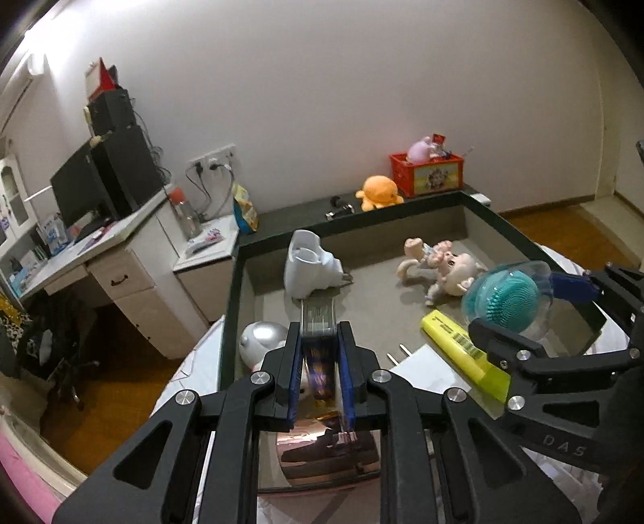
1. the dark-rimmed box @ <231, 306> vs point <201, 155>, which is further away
Point <201, 155>.
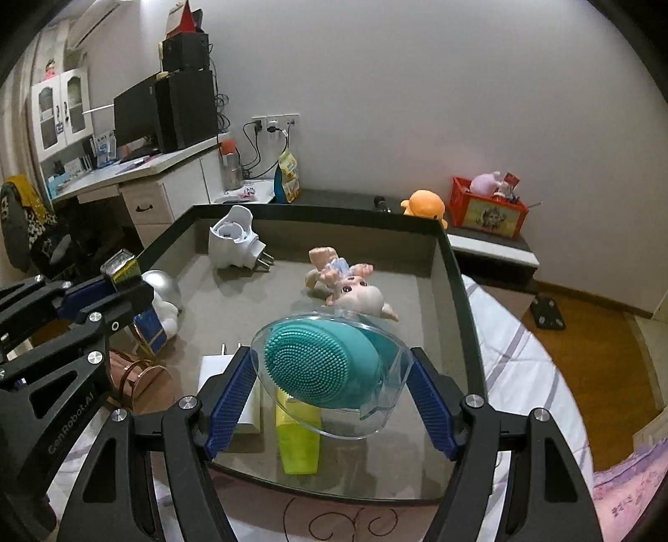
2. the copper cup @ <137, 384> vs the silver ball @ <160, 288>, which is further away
The silver ball.
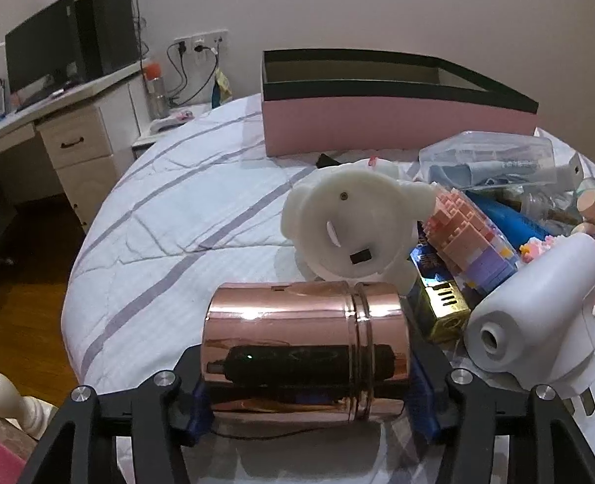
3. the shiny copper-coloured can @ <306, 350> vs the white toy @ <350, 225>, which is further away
The white toy.
